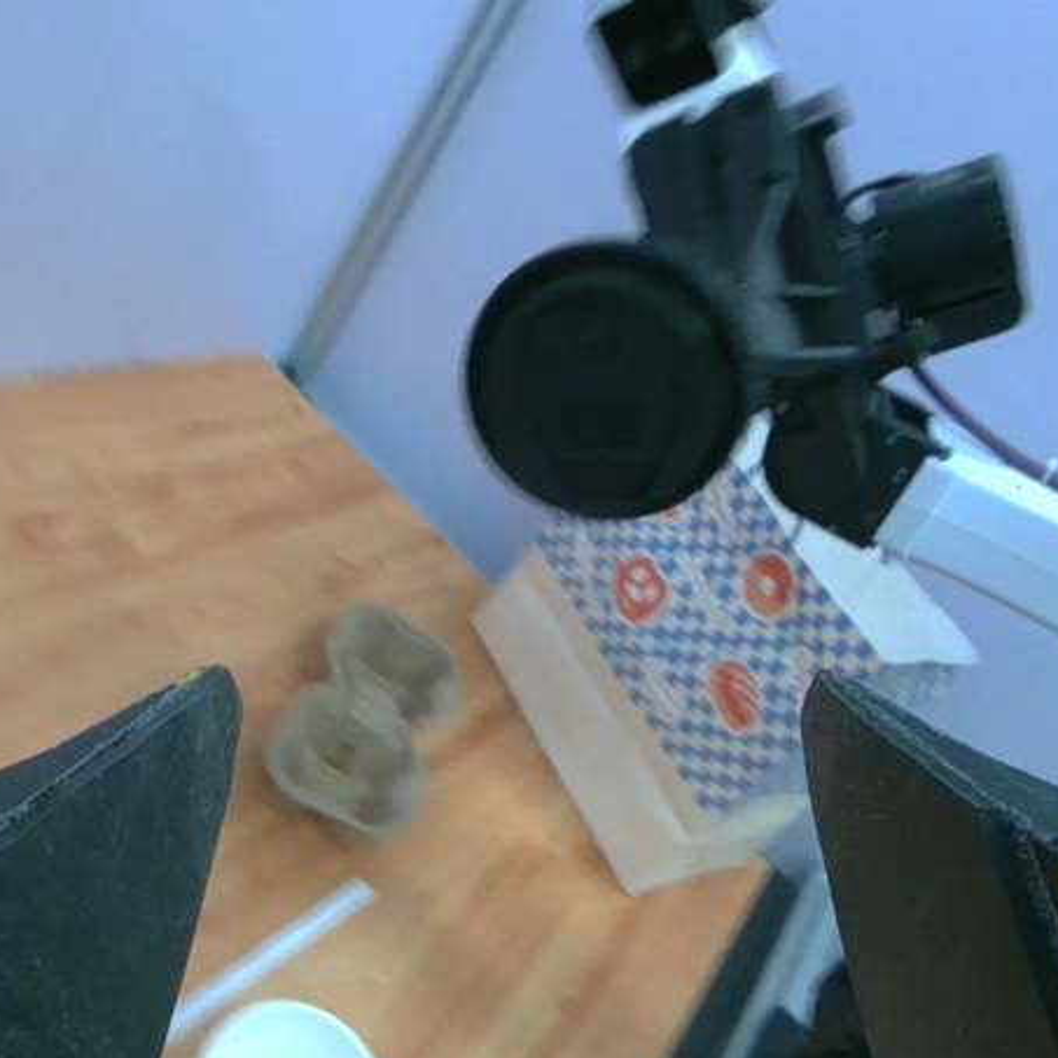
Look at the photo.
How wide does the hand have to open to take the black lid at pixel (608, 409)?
8.2cm
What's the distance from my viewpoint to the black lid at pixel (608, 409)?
29.9cm
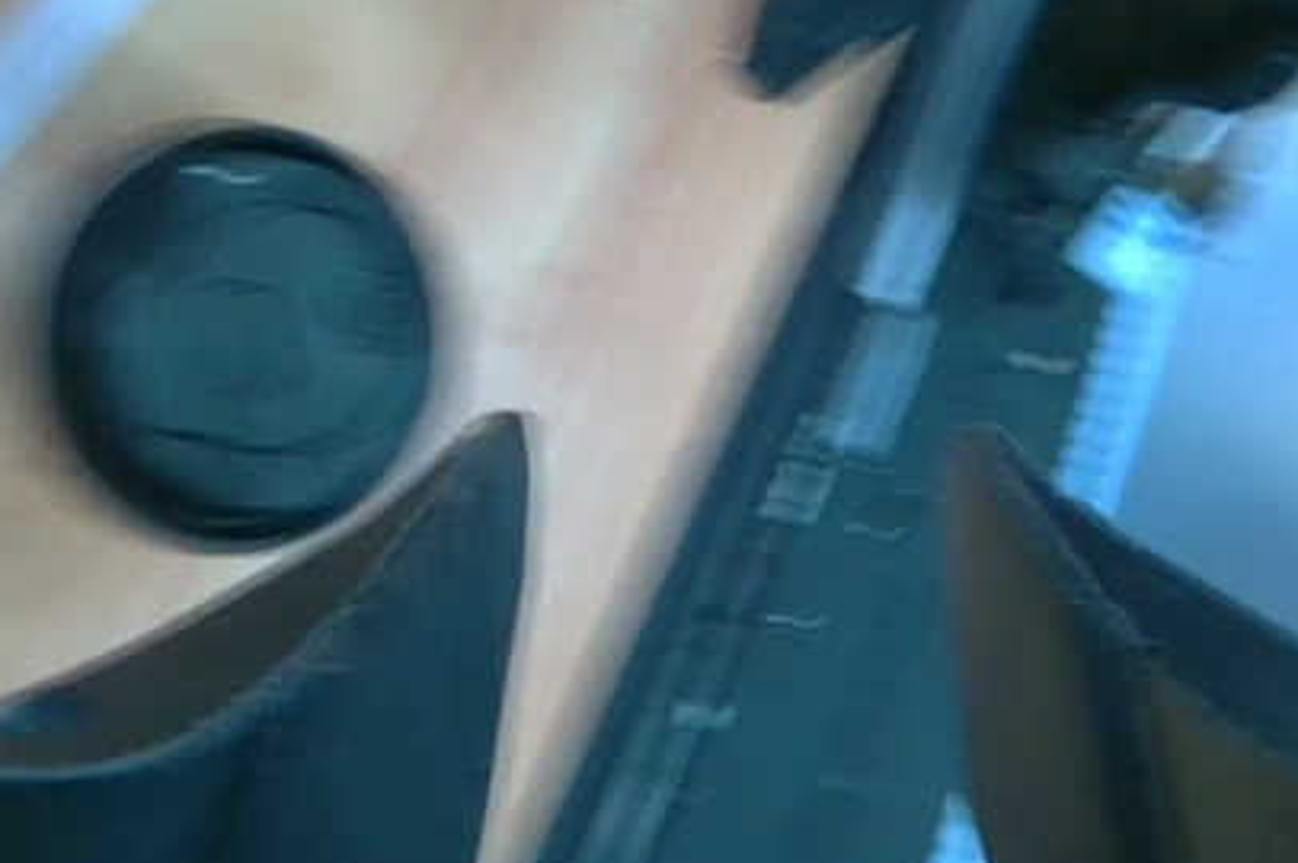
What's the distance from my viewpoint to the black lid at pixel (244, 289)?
27.2cm
